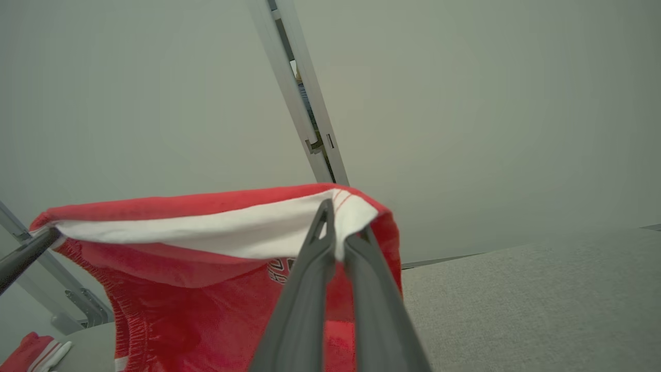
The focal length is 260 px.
What's the range from the camera to the point at x=581, y=261? Give it in mm. Use a full sentence.
Seen from the camera, the point at x=581, y=261 lies at a depth of 311 millimeters.

Is the point at x=269, y=74 nearer the camera than the point at x=423, y=281 is? Write 1 for yes and 0 for no.
0

Checking: how far is the point at x=224, y=170 from my camera right now? Give it in mm. Use a full sentence.
In camera coordinates, the point at x=224, y=170 has a depth of 635 millimeters.

Which one is less deep in the scene, the point at x=456, y=230 or the point at x=225, y=101? Use a full sentence.
For the point at x=456, y=230 versus the point at x=225, y=101, closer to the camera is the point at x=225, y=101.

Is the point at x=399, y=47 nearer than 900 millimeters to the camera or not? Write 1 for yes and 0 for no.
1

Q: distance between the point at x=225, y=101 and the point at x=581, y=261? Give it in mm. Use a full sentence.
The segment joining the point at x=225, y=101 and the point at x=581, y=261 has a length of 667 millimeters.

